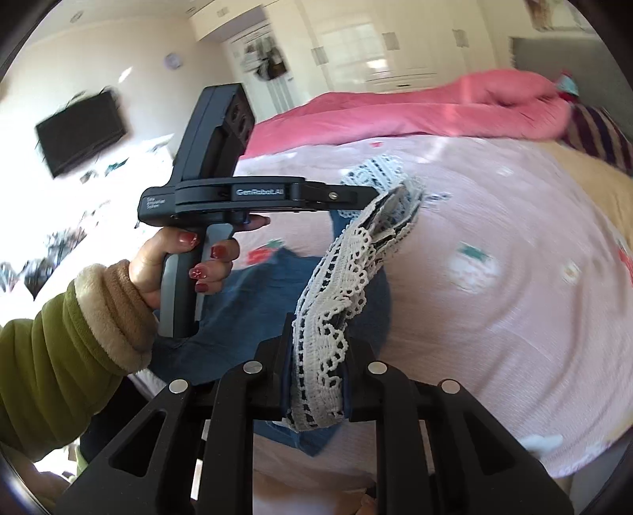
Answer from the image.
Question: How far away does the point at (482, 351) sit from the point where this was shot? Answer in a sentence.
Answer: The point at (482, 351) has a depth from the camera of 153 millimetres.

Question: How distant is the point at (437, 423) from the point at (270, 367)? Answer in a sentence.
Answer: The vector from the point at (270, 367) to the point at (437, 423) has a length of 61 millimetres.

Question: distance the point at (375, 119) and the point at (266, 116)
Answer in a sentence.
Answer: Measured in 3D, the distance from the point at (375, 119) to the point at (266, 116) is 3185 millimetres.

Question: If I'm looking through this camera, how far away is the point at (266, 116)? Answer in a sentence.
Answer: Looking through the camera, the point at (266, 116) is about 3159 millimetres away.

Question: depth of the point at (148, 305)
Answer in a sentence.
Answer: The scene depth at the point at (148, 305) is 178 millimetres.

Question: Guess how far the point at (142, 93) is from the lens. Answer in a sentence.
Answer: Judging by eye, the point at (142, 93) is 1450 millimetres from the camera.

Question: Depth of the point at (375, 119) from the viewer? Answer in a sentence.
Answer: The picture puts the point at (375, 119) at a depth of 653 millimetres.

Question: Judging by depth only, is the point at (437, 423) nearer to the viewer than the point at (270, 367)? True or false?
Answer: True.

